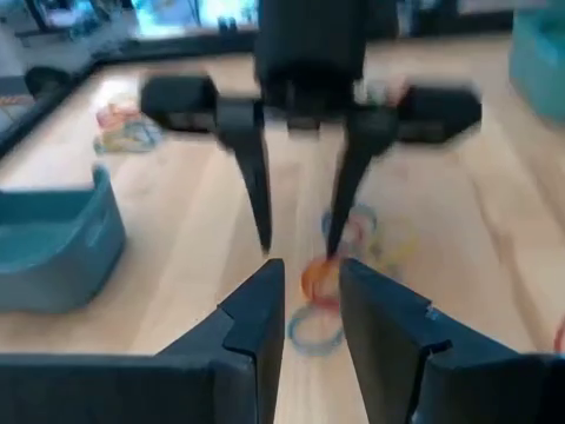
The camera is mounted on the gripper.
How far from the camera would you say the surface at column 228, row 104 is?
About 215 mm.

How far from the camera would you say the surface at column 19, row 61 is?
About 3496 mm.

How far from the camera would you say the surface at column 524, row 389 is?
About 38 mm.

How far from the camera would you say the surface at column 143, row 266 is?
About 286 mm.

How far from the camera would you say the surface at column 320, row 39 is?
About 173 mm.

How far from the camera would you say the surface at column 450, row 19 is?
About 545 mm.

